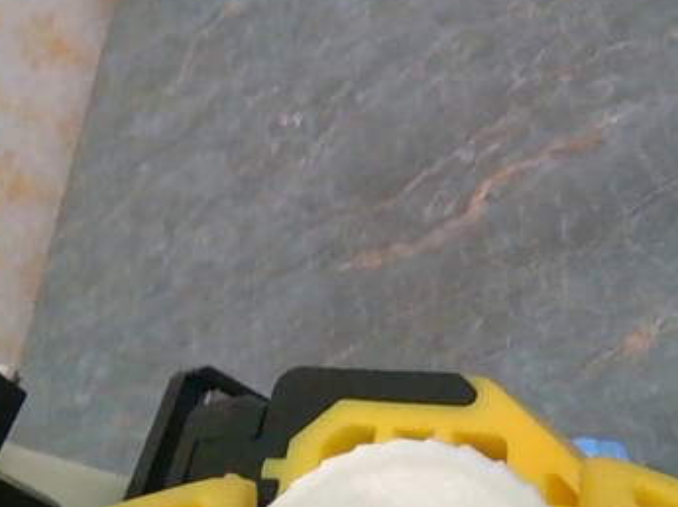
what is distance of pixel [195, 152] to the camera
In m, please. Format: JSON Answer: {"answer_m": 0.583}
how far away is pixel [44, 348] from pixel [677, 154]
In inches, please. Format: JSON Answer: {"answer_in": 21.0}
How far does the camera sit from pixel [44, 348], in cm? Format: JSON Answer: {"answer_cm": 66.5}
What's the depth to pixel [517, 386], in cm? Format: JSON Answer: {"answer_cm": 35.1}
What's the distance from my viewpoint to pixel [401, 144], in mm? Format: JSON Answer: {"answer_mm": 438}
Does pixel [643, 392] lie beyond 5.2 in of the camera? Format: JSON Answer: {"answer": true}
